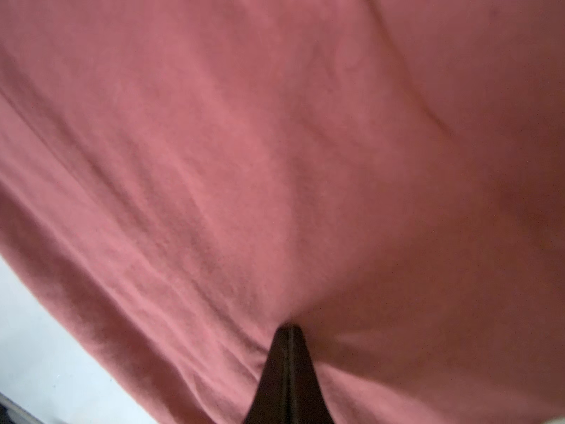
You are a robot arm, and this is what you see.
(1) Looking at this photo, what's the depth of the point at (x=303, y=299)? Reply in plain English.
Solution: Depth: 8.7 centimetres.
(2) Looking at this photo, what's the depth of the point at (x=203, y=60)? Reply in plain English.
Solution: Depth: 6.3 centimetres.
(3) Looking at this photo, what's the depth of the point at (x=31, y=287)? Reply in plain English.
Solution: Depth: 11.8 centimetres.
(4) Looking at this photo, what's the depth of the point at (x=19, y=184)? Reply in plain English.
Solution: Depth: 10.1 centimetres.
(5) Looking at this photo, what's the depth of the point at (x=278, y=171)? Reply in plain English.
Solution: Depth: 7.1 centimetres.
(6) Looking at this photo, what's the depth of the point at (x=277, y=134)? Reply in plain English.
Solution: Depth: 6.6 centimetres.
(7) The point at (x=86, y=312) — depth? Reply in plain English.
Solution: The depth is 12.4 centimetres.
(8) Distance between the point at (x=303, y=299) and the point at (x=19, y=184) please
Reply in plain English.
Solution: My estimate is 12.7 centimetres.
